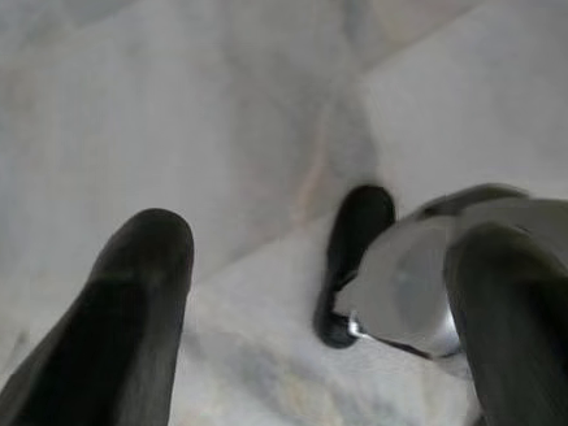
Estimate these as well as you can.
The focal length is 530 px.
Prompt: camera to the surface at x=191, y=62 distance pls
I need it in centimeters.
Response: 63.5 cm

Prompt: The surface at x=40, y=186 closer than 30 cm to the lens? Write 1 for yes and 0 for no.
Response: 0

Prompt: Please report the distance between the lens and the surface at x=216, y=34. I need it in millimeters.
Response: 634 mm

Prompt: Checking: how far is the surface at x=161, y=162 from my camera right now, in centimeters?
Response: 63.7 cm

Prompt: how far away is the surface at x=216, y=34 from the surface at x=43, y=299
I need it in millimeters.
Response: 380 mm

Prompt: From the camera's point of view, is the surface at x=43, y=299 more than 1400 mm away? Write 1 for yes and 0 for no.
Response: 0

